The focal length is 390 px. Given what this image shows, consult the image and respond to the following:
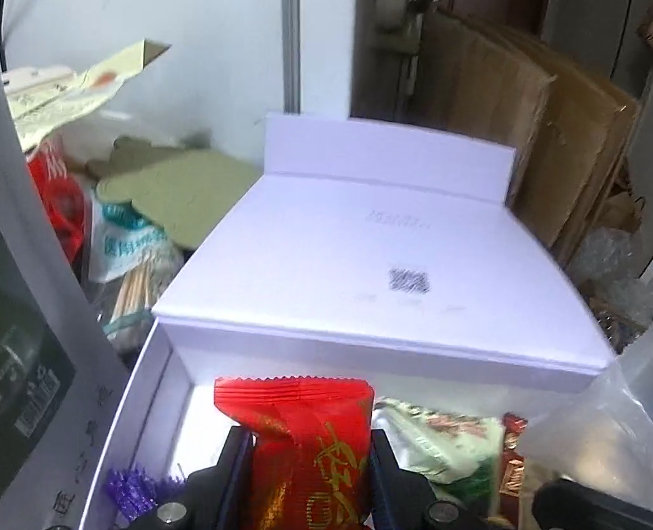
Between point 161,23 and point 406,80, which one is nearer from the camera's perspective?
point 161,23

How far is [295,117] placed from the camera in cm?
31.8

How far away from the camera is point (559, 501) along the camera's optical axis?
0.073 metres

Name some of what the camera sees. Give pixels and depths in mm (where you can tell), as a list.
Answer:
- open white box [127, 410]: 126 mm
- clear bag [617, 423]
- purple wrapper [137, 489]: 114 mm
- green-and-white packet [445, 448]: 149 mm
- red snack packet [305, 480]: 83 mm

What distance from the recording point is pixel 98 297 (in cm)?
18.4

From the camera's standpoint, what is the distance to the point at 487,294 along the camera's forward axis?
0.615 ft

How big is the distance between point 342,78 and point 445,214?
13.7 centimetres

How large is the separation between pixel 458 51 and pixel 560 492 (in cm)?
58.4

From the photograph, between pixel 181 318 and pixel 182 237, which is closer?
pixel 181 318

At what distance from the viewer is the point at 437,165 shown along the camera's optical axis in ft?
1.068

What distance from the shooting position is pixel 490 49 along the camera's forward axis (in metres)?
0.372

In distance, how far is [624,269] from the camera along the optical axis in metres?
1.094

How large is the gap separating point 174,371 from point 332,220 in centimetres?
13.6

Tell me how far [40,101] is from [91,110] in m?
0.094

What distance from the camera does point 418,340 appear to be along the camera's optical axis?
151 mm

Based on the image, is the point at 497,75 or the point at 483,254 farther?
the point at 497,75

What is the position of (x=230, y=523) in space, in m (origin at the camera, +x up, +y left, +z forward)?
(-0.055, 0.021, 0.068)

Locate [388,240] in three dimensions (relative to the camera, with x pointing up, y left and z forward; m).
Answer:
(0.015, -0.036, 0.229)
